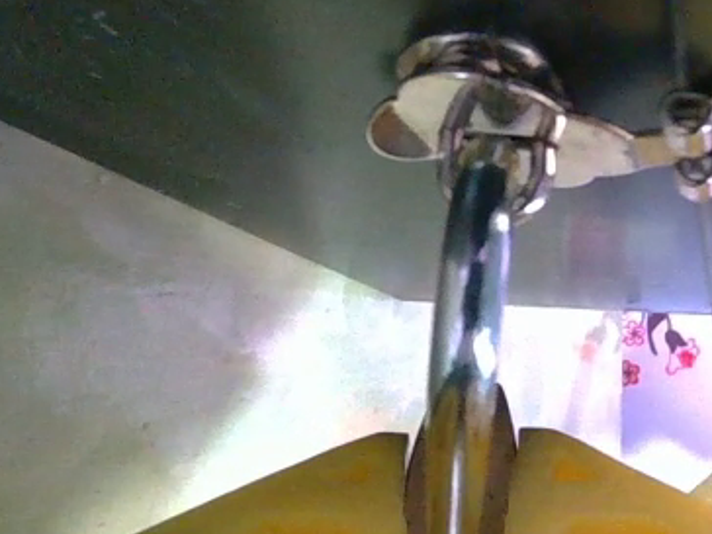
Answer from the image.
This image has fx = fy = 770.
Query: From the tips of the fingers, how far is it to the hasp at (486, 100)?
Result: Roughly 4.9 centimetres.
